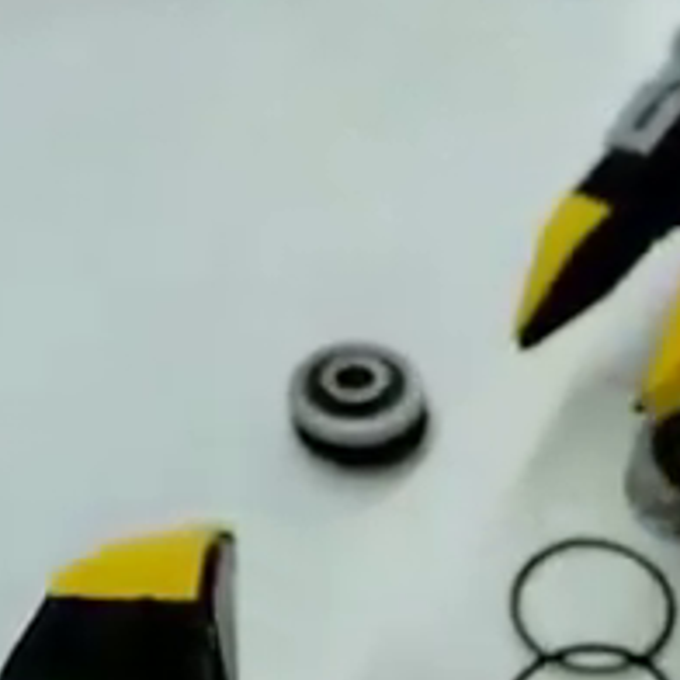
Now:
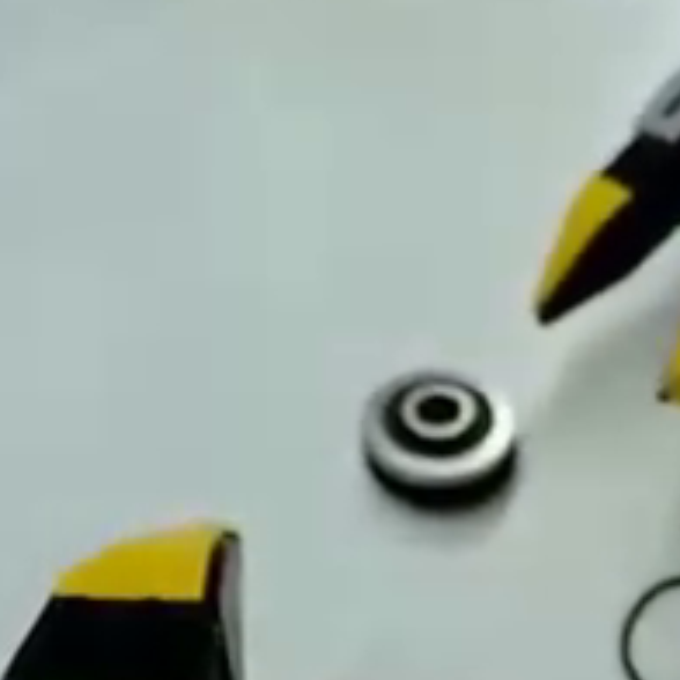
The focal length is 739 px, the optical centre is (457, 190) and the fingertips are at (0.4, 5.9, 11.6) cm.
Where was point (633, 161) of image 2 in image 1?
[607, 177]
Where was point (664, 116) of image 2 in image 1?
[635, 129]
